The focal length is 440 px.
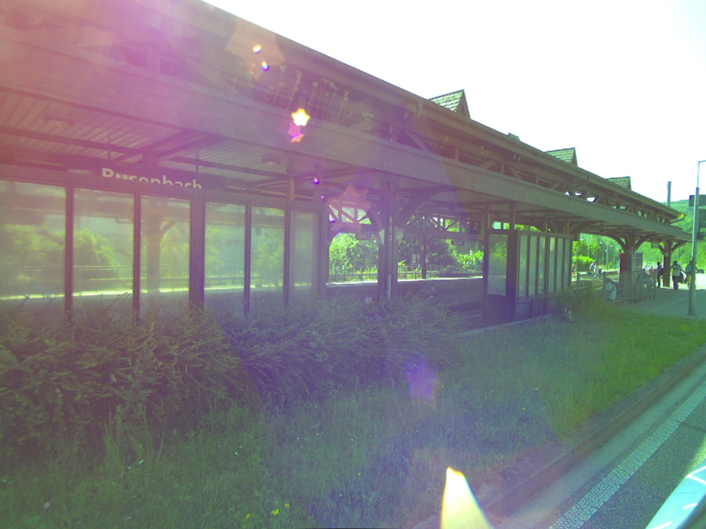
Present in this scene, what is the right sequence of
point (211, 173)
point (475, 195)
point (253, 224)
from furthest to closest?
point (475, 195)
point (211, 173)
point (253, 224)

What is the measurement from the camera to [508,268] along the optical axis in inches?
424

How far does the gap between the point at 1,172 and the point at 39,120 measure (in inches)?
40.4

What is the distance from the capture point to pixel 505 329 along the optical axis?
891 cm

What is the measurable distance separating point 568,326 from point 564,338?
1367 millimetres

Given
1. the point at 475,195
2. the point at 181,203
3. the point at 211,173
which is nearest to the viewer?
the point at 181,203

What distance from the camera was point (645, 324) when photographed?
9591 mm

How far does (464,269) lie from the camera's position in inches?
1559

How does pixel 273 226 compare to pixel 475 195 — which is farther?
pixel 475 195

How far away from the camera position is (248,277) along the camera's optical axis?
531 cm

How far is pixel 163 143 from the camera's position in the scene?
18.5 ft

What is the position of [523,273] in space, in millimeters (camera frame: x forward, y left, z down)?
(10812, -4189, 226)

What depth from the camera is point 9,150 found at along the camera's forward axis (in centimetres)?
584

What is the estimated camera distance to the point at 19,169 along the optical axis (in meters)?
3.73

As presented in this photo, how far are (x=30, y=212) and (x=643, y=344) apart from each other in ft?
28.5

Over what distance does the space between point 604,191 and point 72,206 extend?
67.2 feet

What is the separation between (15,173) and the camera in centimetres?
369

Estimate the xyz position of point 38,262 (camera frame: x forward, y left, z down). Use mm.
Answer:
(3871, 2792, -22)

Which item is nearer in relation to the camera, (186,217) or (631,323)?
(186,217)

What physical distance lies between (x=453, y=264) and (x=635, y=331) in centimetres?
2925

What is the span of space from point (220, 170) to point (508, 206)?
7706mm

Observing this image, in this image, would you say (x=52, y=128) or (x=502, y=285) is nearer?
(x=52, y=128)

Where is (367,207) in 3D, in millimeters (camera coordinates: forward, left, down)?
(8895, -297, -1122)
